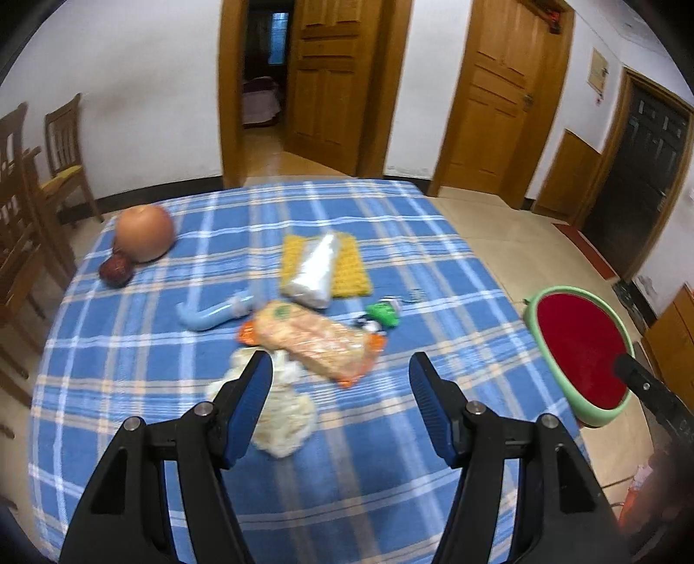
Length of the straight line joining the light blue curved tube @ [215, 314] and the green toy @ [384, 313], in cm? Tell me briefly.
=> It comes to 14.2 cm.
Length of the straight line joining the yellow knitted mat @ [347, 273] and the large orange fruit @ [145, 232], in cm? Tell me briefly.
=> It comes to 22.4 cm.
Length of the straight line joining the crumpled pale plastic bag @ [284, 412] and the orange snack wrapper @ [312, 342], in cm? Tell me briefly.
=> It comes to 5.9 cm.
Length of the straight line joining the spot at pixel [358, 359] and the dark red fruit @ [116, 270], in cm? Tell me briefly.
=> It comes to 26.9 cm.
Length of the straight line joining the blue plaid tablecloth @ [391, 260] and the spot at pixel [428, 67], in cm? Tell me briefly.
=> It comes to 148.3 cm.
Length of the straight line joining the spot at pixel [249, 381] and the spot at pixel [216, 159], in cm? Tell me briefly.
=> It comes to 159.4 cm.
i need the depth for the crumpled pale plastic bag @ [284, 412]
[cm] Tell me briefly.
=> Approximately 14.4 cm.
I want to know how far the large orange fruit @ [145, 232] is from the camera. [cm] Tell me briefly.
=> Roughly 22.6 cm.
